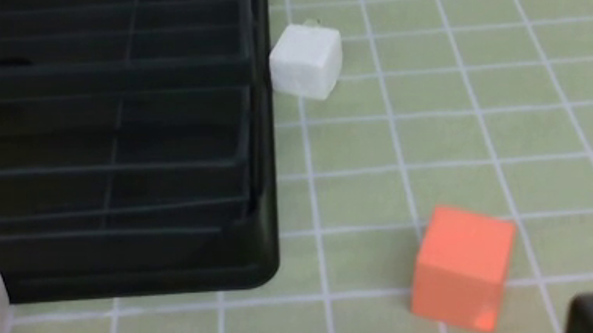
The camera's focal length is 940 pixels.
In OpenGL-style texture coordinates with v = 0 at the bottom of the image, which has the greater v, the white cube at (304, 59) or the orange cube at (463, 260)? Answer: the white cube
Left or right: which direction should I push the orange cube at (463, 260) to close its gap with the photo's centre line? Answer: left
If someone said the orange cube at (463, 260) is to the right of the white cube at (304, 59) in this photo, would they be wrong? Answer: no
